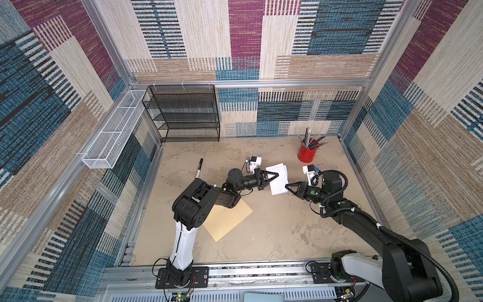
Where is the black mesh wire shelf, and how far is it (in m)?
(178, 111), 1.109 m
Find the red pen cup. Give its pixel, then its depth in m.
(305, 154), 1.066 m
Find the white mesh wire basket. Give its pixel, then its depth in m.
(105, 150), 0.715 m
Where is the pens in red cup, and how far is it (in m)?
(311, 142), 1.068 m
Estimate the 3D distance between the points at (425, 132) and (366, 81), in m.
0.398
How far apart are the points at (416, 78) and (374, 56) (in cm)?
23.8
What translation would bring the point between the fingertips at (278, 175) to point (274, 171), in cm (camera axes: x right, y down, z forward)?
-1.5, -1.6, 0.5
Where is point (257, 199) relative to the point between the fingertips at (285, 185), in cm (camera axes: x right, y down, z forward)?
-11.5, 8.8, 12.1
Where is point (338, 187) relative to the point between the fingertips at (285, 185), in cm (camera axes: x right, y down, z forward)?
14.2, -2.2, -17.6
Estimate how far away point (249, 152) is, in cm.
115.8
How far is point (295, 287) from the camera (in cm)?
73.9
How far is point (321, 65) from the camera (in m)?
0.911
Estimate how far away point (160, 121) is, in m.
1.156
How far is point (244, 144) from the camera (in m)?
1.200
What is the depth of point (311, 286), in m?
0.734
